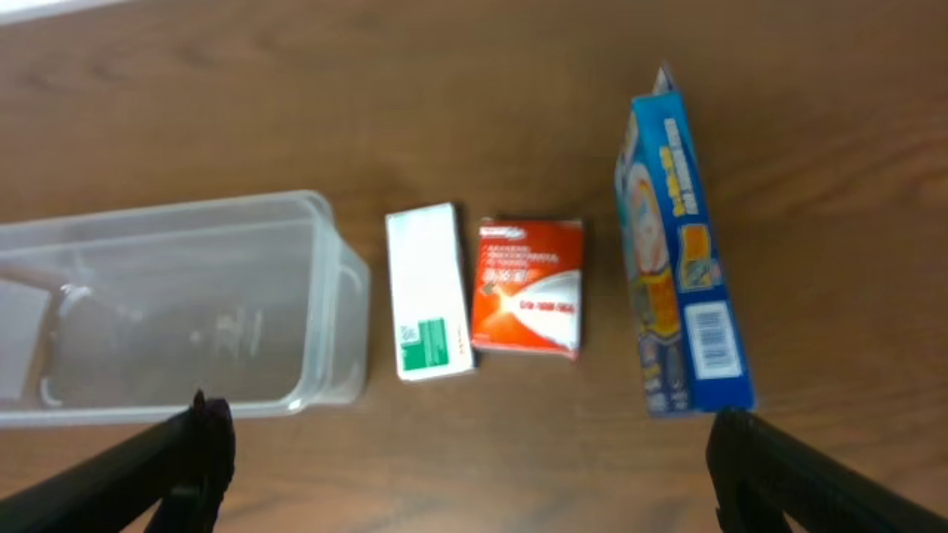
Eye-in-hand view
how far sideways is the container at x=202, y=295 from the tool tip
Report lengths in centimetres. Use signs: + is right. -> -22.5
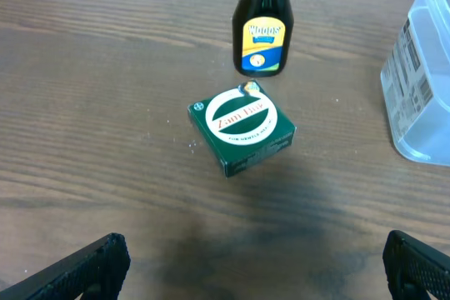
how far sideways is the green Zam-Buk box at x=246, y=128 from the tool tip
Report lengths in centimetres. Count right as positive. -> -0.2
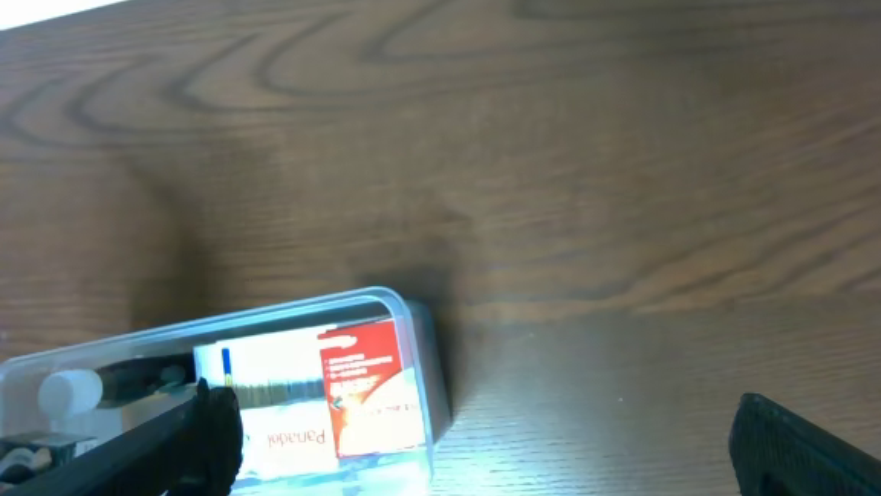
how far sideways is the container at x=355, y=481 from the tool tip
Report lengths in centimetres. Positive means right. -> -9.3
